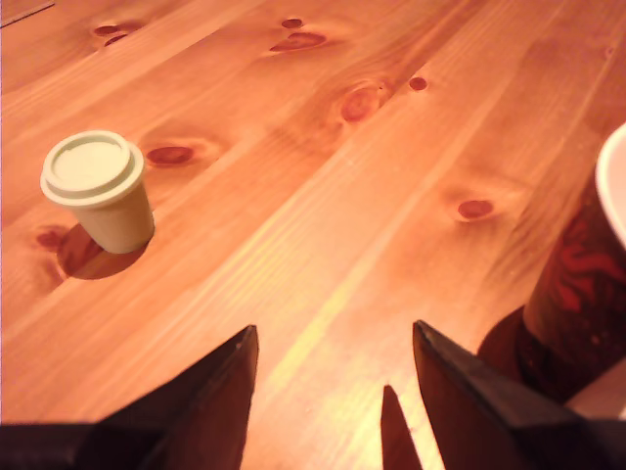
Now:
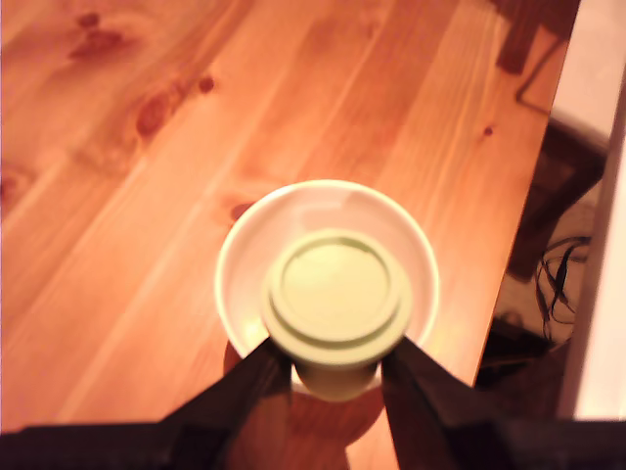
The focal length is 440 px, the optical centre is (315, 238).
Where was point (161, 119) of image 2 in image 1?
[369, 110]
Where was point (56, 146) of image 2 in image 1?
[253, 121]
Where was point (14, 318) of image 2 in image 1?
[189, 287]
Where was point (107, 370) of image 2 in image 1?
[302, 371]
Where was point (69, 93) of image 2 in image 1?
[270, 78]
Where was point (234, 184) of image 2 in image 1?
[459, 179]
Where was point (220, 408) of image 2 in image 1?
on the gripper
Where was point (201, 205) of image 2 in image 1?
[420, 195]
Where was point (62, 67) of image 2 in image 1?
[263, 56]
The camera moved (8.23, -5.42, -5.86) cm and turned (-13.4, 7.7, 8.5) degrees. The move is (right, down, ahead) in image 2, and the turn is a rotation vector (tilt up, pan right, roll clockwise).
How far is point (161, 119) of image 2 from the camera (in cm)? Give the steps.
In image 1: (369, 110)
Lens distortion: small
Without the rotation = (369, 110) rotated by (13.4, -7.7, -8.5) degrees = (282, -14)
Parallax in y = -14 − 119 = -133 px
Pixels from centre = -14 − 238 = -252 px
Depth = (focal length × move down − pixels from centre × move ahead) ÷ parallax = (440 × (-5.42) − (-252) × (-5.86)) ÷ (-133) = (-2384.8 − 1476.72) ÷ (-133) = -3861.52 ÷ (-133) = 29.0 cm
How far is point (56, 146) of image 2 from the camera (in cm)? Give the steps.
In image 1: (253, 121)
Lens distortion: small
Without the rotation = (253, 121) rotated by (13.4, -7.7, -8.5) degrees = (155, 12)
Parallax in y = 12 − 146 = -134 px
Pixels from centre = 12 − 238 = -226 px
Depth = (focal length × move down − pixels from centre × move ahead) ÷ parallax = (440 × (-5.42) − (-226) × (-5.86)) ÷ (-134) = (-2384.8 − 1324.36) ÷ (-134) = -3709.16 ÷ (-134) = 27.7 cm
